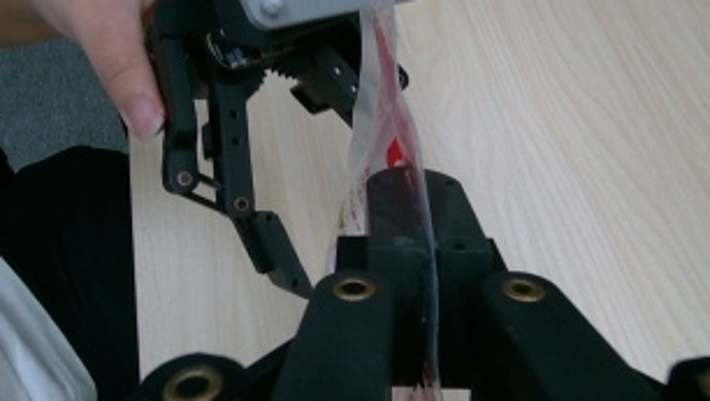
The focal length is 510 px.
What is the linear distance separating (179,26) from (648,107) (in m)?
0.367

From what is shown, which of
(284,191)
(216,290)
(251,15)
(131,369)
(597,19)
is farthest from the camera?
(597,19)

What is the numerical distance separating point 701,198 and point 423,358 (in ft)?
1.221

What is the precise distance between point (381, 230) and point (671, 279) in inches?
13.19

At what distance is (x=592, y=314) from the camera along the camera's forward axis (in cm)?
33.0

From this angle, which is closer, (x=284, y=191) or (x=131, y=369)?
(x=284, y=191)

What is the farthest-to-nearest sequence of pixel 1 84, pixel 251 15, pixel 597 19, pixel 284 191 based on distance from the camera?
1. pixel 1 84
2. pixel 597 19
3. pixel 284 191
4. pixel 251 15

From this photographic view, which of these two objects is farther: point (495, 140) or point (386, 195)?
point (495, 140)

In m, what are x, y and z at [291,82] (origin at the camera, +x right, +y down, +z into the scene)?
(-0.049, -0.092, 0.388)

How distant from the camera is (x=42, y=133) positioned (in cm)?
104.7

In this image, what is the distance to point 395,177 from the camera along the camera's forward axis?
0.112 m

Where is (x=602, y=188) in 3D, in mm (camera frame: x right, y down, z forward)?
(181, -9, 364)

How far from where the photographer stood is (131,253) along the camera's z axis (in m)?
0.408

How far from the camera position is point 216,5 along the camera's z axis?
6.43 inches

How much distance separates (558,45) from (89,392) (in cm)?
43.7

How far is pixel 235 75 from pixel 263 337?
19.1 cm

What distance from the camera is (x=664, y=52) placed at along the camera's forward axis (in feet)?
1.356

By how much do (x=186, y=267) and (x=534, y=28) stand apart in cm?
33.5

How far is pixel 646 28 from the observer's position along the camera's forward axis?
1.384ft

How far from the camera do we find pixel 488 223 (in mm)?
352

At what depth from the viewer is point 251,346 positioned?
318 millimetres

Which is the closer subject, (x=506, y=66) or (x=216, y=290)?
(x=216, y=290)

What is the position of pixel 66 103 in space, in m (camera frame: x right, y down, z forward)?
(-0.616, -0.209, 1.071)
